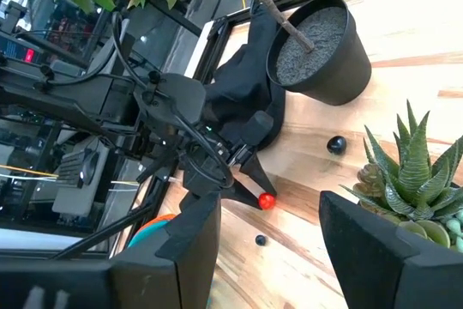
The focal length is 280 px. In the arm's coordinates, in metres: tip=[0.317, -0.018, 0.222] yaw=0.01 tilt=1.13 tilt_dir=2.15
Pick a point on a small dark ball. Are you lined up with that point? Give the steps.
Small dark ball: pixel (338, 142)
Spot straight below the gripper: (456, 262)
Gap right in the picture ≈ -0.077 m
Gap up in the picture ≈ 0.150 m
Picture right, in the arm's axes = (cos(yaw), sin(yaw)) = (cos(0.01), sin(0.01)) = (1.000, 0.010)
Picture up, in the arm's axes = (-sin(yaw), cos(yaw)) = (-0.010, 1.000)
Move = gap right × picture right + gap up × picture up = -0.077 × (1.000, 0.010) + 0.150 × (-0.010, 1.000) = (-0.079, 0.149) m
Goal = tip + move = (0.317, -0.018) + (-0.079, 0.149) = (0.238, 0.131) m
Length of the move = √((-0.079)² + 0.149²) = 0.169 m
Lined up (within 0.02 m)? 0.169 ≥ 0.02, so no
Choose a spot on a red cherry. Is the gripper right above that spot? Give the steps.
Red cherry: pixel (267, 200)
Spot straight below the gripper: (456, 262)
Gap right in the picture ≈ -0.201 m
Gap up in the picture ≈ 0.105 m
Picture right, in the arm's axes = (cos(yaw), sin(yaw)) = (cos(0.01), sin(0.01)) = (1.000, 0.010)
Picture up, in the arm's axes = (-sin(yaw), cos(yaw)) = (-0.010, 1.000)
Move = gap right × picture right + gap up × picture up = -0.201 × (1.000, 0.010) + 0.105 × (-0.010, 1.000) = (-0.202, 0.103) m
Goal = tip + move = (0.317, -0.018) + (-0.202, 0.103) = (0.115, 0.085) m
Length of the move = √((-0.202)² + 0.103²) = 0.227 m
Lined up (within 0.02 m)? 0.227 ≥ 0.02, so no
